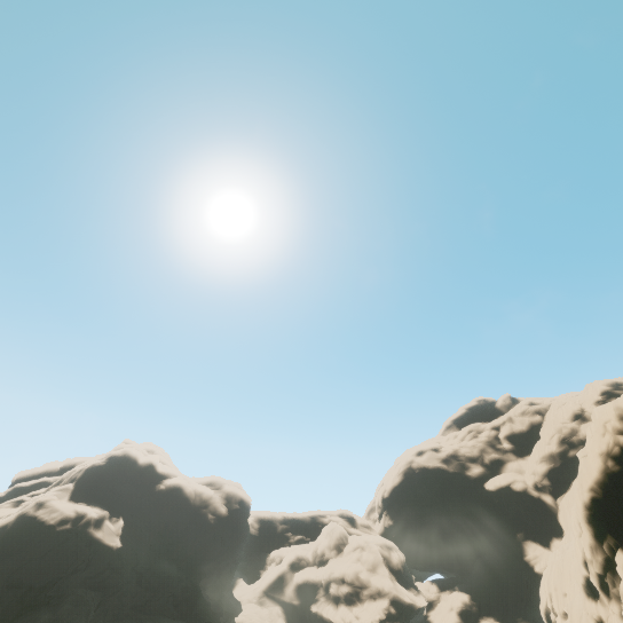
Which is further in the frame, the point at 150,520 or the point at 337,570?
the point at 337,570

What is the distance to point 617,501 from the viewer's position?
2751cm

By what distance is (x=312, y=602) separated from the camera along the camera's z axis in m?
81.3

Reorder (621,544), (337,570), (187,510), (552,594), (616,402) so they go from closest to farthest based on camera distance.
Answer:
(621,544)
(616,402)
(552,594)
(187,510)
(337,570)

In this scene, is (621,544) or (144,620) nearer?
(621,544)

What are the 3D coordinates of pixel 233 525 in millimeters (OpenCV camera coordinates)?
(-14341, 40006, 72495)

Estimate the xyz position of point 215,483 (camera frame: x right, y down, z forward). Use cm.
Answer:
(-1963, 3595, 8065)

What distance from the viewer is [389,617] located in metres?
68.2

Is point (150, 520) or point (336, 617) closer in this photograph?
point (150, 520)

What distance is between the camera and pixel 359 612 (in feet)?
232

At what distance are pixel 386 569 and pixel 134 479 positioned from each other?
5335 centimetres

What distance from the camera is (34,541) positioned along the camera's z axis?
5157cm

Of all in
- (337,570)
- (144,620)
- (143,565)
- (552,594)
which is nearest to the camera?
(552,594)

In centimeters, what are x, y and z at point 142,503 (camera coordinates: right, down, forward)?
(-2866, 3275, 6698)

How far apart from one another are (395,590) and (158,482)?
49.5 meters

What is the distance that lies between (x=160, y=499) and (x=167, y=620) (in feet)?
59.0

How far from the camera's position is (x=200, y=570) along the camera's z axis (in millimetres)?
64236

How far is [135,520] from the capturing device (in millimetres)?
63324

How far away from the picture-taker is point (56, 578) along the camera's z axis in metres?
49.9

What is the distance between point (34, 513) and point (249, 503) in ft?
122

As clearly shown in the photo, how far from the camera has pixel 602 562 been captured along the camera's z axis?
28.4 meters

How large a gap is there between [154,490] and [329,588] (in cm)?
4307

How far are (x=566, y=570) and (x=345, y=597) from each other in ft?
158
